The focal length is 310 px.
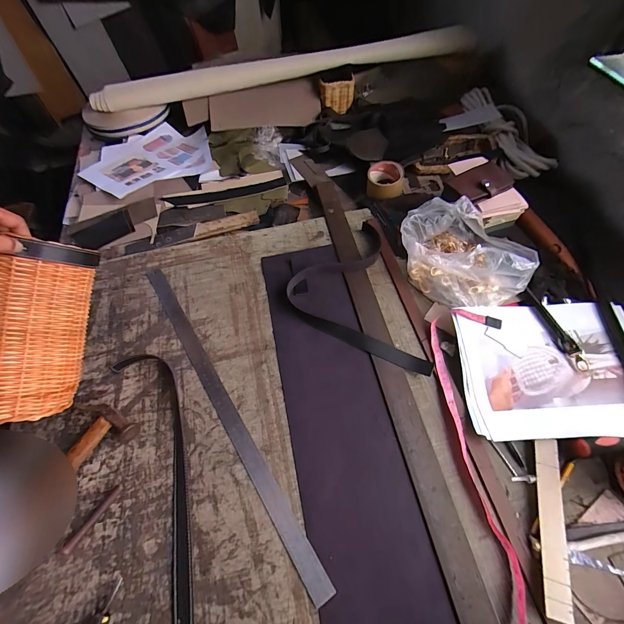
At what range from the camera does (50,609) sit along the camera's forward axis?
15.94 inches

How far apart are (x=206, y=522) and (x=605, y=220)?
103.3 cm

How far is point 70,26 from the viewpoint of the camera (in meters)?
1.23

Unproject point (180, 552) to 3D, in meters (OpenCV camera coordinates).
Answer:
(-0.180, 0.329, 0.426)

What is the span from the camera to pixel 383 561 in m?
0.41

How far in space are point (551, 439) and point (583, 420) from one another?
63 millimetres

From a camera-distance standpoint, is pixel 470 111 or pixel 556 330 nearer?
pixel 556 330

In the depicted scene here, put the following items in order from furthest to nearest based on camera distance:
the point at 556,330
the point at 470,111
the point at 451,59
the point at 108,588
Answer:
the point at 451,59, the point at 470,111, the point at 556,330, the point at 108,588

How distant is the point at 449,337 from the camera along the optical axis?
55.6cm

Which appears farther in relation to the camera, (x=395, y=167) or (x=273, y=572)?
(x=395, y=167)

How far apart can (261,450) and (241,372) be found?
0.13 metres

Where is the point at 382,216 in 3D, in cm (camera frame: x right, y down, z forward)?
(16.5, -22.5, 73.4)

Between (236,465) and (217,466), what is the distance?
0.03 meters

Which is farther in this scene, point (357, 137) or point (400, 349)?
point (357, 137)

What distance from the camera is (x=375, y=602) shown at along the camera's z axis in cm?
39.0

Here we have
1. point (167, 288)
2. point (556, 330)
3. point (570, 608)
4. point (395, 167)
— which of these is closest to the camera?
point (570, 608)

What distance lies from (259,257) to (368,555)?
549mm

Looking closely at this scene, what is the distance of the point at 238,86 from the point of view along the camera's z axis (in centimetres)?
95.1

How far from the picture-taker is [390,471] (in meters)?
0.45

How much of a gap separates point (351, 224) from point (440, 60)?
2.520ft

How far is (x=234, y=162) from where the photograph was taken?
34.26 inches

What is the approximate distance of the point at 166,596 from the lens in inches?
15.91

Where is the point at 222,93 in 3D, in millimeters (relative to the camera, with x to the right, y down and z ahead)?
(-274, -670, 957)
